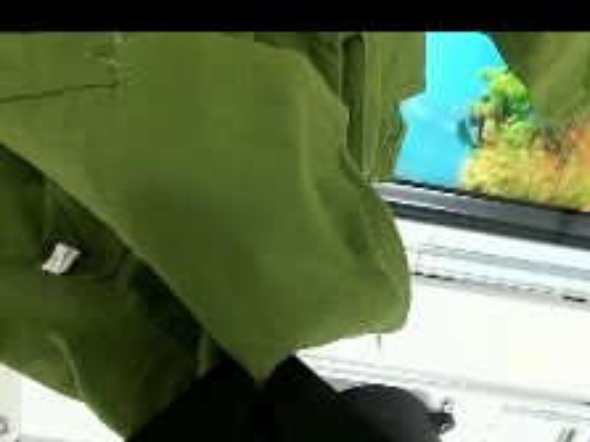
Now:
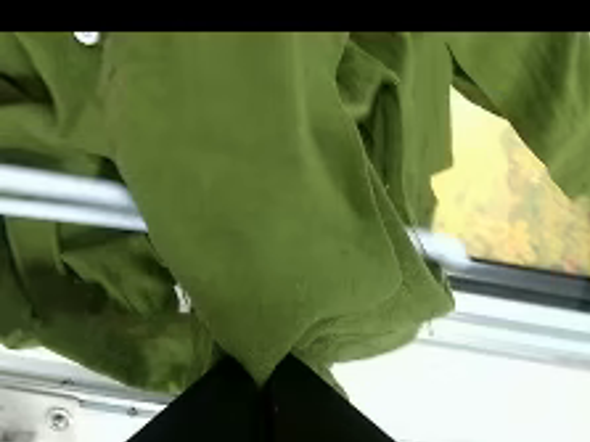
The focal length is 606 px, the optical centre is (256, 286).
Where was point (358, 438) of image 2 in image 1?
on the gripper
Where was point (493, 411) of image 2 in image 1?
[455, 348]
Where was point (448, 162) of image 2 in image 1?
[420, 86]
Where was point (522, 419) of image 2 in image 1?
[484, 355]
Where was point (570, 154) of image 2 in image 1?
[555, 78]
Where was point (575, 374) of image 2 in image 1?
[541, 311]
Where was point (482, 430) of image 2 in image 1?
[444, 366]
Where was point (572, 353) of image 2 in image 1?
[541, 289]
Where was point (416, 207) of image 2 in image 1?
[383, 136]
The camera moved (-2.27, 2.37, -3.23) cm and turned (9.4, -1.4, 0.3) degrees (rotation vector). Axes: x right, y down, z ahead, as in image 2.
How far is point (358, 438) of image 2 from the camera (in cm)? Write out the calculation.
Same point in image 1: it moves with the camera, so can't triangulate
Depth: about 15.7 cm
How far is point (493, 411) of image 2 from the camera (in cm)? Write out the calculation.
Same point in image 1: (455, 348)
Lens distortion: small
Corrected for the turn = (455, 348) rotated by (-9.4, 1.4, -0.3) degrees = (479, 451)
Disparity in y = 451 - 411 = 40 px
Pixels from centre = 451 - 286 = 165 px
Depth = (focal length * move down - pixels from centre * move ahead) / disparity = (606 * 2.37 - 165 * (-3.23)) / 40 = (1436.22 - (-532.95)) / 40 = 1969.17 / 40 = 49.2 cm
